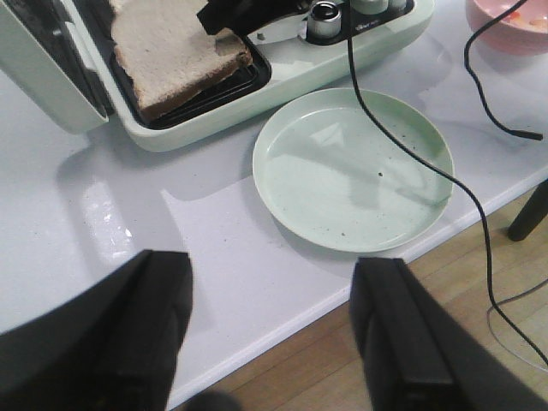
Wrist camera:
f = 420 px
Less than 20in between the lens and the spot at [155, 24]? Yes.
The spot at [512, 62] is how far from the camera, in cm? 48cm.
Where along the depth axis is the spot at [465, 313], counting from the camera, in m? 1.10m.
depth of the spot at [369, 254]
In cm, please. 36cm.
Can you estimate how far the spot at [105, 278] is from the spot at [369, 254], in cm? 29cm.
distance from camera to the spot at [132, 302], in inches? 4in.
